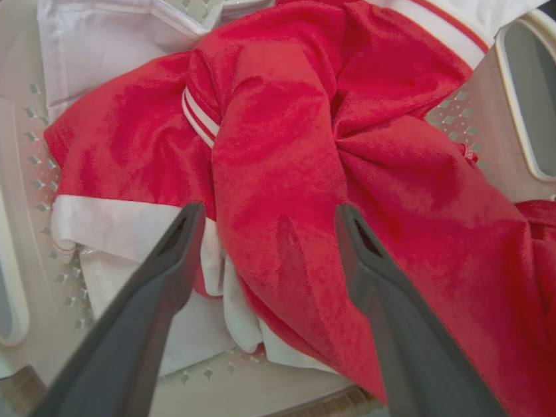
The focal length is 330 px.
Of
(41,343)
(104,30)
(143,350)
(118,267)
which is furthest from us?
(118,267)

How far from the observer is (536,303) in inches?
5.57

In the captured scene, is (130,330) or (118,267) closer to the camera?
(130,330)

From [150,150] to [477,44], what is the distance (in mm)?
185

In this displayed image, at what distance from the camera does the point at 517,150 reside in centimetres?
20.6

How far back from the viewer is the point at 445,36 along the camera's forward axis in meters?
0.169

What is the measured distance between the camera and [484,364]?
0.466 feet

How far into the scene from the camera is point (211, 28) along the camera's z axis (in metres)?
0.187

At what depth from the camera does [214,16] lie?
18.6 cm

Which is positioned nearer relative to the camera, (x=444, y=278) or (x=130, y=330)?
(x=130, y=330)

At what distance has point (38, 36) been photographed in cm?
14.2

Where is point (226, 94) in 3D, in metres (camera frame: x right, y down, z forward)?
(-0.027, -0.060, 0.169)

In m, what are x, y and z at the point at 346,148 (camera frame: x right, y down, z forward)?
(0.036, -0.032, 0.174)

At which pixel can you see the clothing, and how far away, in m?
(301, 165), 0.163 m

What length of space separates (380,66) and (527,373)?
0.522 ft

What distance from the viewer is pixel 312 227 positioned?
0.160m

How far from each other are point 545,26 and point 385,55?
0.288 feet

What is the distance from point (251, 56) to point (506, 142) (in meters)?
0.169
